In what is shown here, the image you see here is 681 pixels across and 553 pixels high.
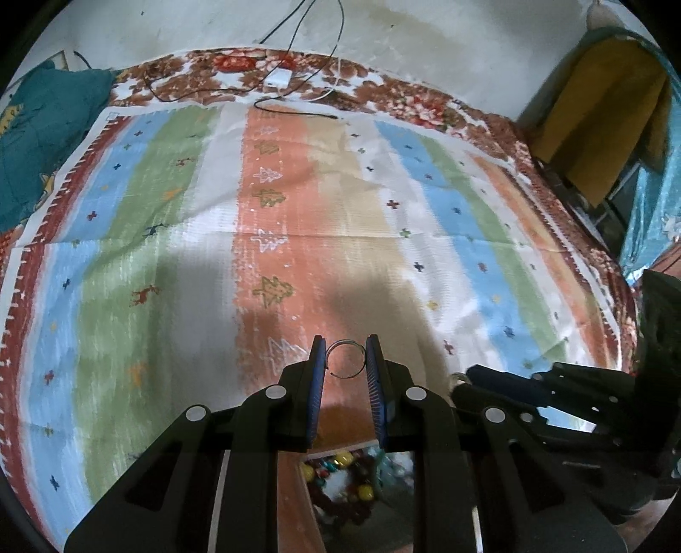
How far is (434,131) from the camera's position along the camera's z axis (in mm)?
697

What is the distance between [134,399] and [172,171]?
12.61 inches

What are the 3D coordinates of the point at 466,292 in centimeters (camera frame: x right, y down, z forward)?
(17.4, 1.7, 34.7)

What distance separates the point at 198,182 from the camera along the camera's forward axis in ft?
1.018

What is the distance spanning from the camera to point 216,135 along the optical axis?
37.9cm

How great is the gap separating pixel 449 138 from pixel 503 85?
60.8 centimetres

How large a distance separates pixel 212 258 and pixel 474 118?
3.599 feet

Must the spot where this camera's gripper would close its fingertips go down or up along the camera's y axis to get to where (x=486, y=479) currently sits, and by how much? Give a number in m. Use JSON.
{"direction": "down", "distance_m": 0.019}

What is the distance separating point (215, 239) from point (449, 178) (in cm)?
50.9

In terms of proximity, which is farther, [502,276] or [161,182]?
[502,276]

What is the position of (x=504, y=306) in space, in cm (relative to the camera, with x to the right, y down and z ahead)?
(25.6, 4.1, 36.4)

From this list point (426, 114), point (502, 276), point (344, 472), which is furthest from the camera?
point (426, 114)

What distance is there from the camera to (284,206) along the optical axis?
33.0 centimetres

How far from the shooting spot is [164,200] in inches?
10.88

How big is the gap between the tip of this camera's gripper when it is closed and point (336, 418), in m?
0.122

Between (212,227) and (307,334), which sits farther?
(212,227)

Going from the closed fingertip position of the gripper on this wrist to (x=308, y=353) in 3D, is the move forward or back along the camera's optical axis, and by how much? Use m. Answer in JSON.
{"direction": "forward", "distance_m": 0.107}

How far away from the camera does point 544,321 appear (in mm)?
382

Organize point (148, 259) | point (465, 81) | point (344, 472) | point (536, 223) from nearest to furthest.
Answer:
point (344, 472)
point (148, 259)
point (536, 223)
point (465, 81)

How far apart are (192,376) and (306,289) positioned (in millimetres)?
147

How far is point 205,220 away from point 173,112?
0.390 meters

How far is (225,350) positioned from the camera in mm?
215

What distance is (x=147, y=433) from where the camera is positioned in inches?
5.63

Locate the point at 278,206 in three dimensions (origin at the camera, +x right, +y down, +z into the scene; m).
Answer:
(-0.087, -0.099, 0.327)

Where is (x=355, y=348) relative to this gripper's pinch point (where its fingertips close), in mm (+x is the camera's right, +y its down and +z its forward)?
(10, 33, 127)

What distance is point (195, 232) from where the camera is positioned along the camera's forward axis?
0.866 feet

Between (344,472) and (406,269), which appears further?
(406,269)
